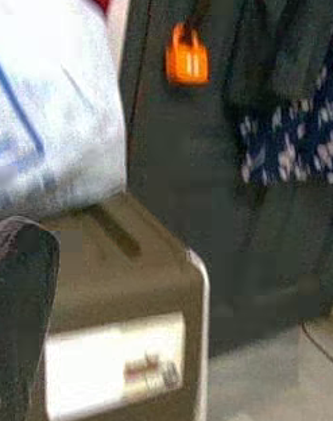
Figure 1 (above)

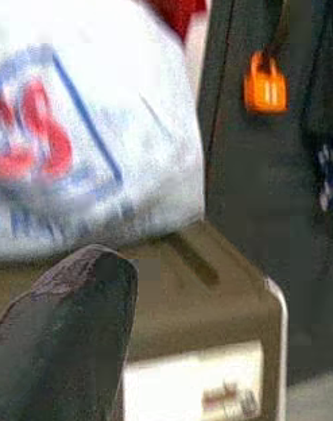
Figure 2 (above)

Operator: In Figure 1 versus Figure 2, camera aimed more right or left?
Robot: Right.
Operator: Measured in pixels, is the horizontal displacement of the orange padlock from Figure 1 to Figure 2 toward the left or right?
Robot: Right.
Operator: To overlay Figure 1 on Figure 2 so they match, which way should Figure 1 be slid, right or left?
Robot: Right.
